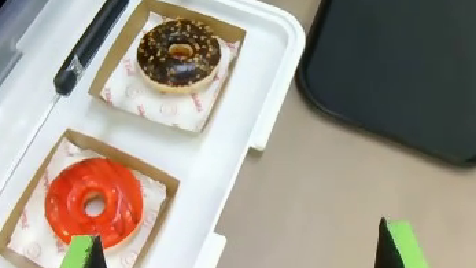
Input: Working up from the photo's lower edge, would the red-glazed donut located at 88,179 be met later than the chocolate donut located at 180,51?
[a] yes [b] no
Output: b
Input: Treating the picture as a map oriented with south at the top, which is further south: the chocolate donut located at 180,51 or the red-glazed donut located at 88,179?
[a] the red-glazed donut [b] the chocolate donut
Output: b
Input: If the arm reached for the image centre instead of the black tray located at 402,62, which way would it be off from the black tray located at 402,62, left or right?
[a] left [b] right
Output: a
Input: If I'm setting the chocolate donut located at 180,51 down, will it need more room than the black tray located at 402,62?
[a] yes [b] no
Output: b
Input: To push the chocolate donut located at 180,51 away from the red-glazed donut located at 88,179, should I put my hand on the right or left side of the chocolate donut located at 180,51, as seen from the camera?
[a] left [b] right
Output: a
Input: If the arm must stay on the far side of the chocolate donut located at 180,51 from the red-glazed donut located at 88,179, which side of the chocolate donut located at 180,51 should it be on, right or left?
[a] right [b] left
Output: a
